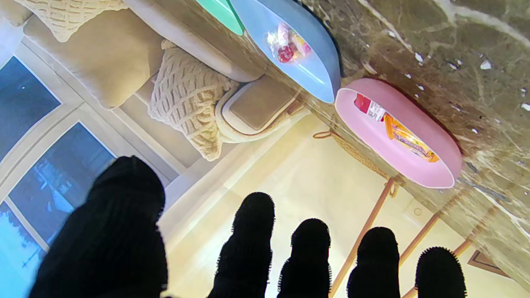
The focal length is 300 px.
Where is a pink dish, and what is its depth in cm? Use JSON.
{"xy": [435, 175], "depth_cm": 29.1}
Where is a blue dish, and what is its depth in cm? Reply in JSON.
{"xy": [265, 9], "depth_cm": 25.5}
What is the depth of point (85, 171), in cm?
57.8
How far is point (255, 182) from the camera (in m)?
0.593
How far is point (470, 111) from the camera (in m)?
0.192
